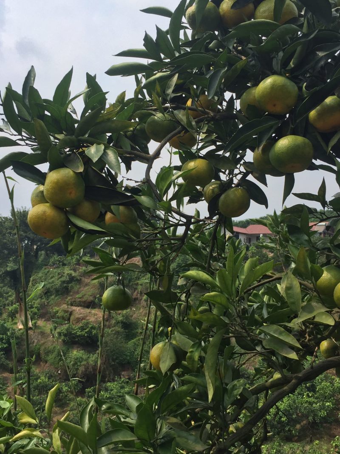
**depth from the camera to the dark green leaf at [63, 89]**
806 millimetres

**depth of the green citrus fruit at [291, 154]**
805 millimetres

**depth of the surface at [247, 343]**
860 millimetres

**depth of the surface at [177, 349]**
896 millimetres

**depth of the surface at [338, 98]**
805 millimetres

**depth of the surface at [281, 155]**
815 millimetres

